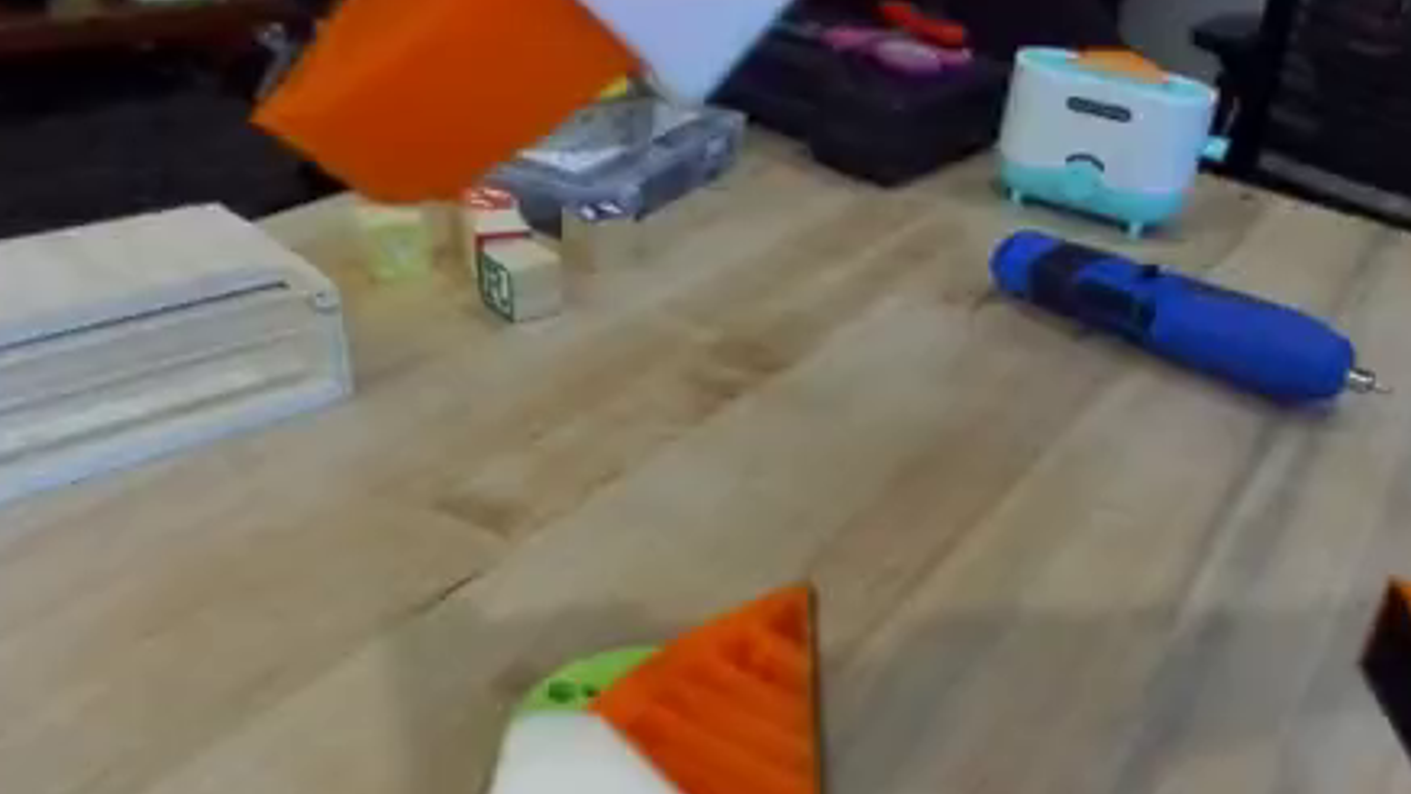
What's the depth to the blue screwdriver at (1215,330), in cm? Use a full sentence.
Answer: The camera sees the blue screwdriver at (1215,330) at a depth of 61.7 centimeters.
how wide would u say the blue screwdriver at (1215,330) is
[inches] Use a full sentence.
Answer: Edge to edge, the blue screwdriver at (1215,330) spans 1.6 inches.
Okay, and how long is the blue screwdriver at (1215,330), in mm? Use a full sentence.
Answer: The object referred to as the blue screwdriver at (1215,330) is roughly 220 millimeters long.
